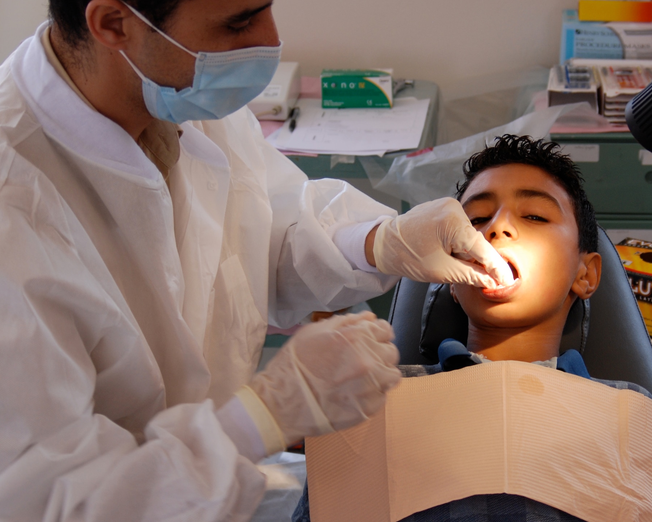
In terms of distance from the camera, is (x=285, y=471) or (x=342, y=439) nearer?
(x=342, y=439)

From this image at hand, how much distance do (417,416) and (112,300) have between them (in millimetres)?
544

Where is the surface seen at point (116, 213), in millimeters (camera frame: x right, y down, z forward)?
(-321, -73, 1007)

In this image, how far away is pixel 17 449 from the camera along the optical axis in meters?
0.78

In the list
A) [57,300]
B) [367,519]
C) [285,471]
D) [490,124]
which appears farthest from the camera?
[490,124]

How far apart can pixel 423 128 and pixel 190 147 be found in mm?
1222

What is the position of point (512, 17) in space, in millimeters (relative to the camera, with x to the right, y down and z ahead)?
(758, -986, 2627)

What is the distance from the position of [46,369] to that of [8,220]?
19 centimetres

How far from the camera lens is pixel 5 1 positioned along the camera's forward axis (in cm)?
278

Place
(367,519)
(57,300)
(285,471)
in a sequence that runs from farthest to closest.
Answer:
(285,471) → (367,519) → (57,300)

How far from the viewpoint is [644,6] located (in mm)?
2394

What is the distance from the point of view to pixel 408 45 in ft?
8.99

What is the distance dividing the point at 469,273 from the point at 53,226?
2.44 ft

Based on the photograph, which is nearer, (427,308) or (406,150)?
(427,308)

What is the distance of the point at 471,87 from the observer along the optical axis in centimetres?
276

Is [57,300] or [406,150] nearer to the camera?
[57,300]

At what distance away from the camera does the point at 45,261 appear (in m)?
0.83

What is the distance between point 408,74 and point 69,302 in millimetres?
2242

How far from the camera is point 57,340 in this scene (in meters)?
0.84

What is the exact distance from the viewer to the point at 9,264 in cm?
80

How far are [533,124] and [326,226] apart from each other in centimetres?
107

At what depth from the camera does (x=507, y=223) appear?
130cm

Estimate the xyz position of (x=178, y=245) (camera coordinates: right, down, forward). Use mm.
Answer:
(-260, -28, 1158)
